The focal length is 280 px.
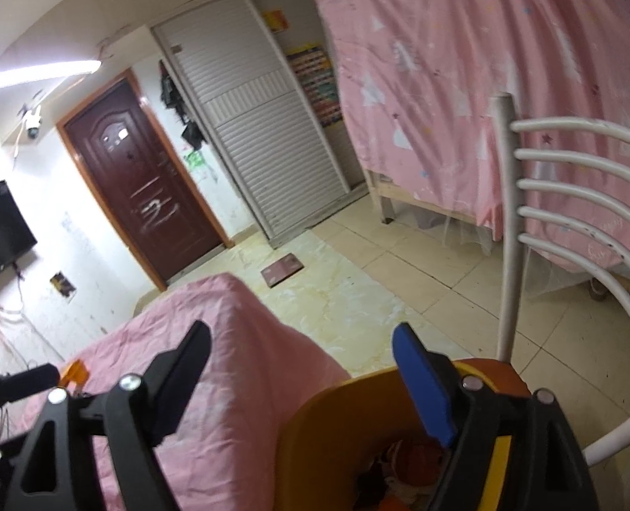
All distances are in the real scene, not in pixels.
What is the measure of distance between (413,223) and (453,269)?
529 millimetres

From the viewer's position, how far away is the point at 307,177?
2097 mm

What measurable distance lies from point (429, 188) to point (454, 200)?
0.149 m

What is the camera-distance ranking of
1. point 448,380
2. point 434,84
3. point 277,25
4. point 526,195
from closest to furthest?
1. point 448,380
2. point 526,195
3. point 434,84
4. point 277,25

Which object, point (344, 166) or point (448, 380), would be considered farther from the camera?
point (344, 166)

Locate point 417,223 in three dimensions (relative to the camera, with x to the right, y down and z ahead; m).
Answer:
(0.620, -0.191, 1.604)

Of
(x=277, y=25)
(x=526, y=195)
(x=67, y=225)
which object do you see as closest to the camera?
(x=526, y=195)

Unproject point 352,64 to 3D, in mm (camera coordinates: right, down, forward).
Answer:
(210, -1010, 1229)

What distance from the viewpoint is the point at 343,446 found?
305mm

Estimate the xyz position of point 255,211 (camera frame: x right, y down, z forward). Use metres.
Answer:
(-0.435, -0.324, 2.026)

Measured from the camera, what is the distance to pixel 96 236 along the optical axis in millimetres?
2084

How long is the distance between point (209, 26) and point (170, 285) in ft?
7.782

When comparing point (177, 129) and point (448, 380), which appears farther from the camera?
point (177, 129)

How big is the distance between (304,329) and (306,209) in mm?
1122

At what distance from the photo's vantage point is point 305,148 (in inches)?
79.07

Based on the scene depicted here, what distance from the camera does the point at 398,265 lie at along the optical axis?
1.418 metres

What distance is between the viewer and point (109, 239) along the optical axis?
216.2 centimetres

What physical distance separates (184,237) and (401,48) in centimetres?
240.5

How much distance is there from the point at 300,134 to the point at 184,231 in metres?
1.448

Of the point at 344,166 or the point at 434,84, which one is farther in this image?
the point at 344,166

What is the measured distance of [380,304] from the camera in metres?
1.257

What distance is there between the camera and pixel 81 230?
1964mm

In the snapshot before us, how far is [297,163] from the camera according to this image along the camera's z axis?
2029 millimetres
